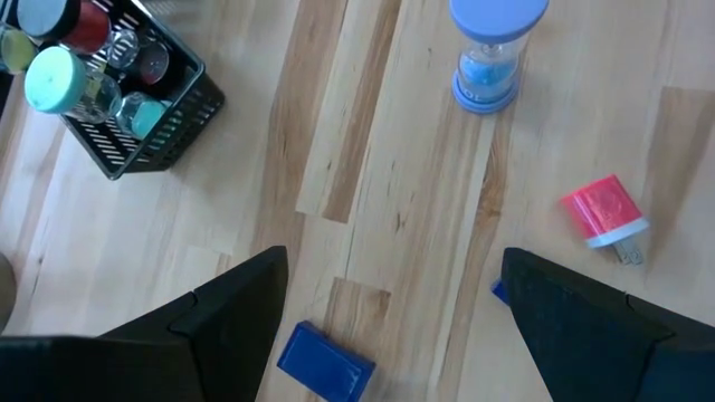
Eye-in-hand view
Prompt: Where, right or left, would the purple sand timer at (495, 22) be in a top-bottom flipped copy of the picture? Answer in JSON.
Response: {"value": "right"}

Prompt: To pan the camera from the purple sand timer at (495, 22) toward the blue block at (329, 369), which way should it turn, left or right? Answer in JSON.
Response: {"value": "left"}

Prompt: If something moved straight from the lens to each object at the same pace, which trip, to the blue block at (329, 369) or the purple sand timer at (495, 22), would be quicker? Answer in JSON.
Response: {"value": "the purple sand timer"}

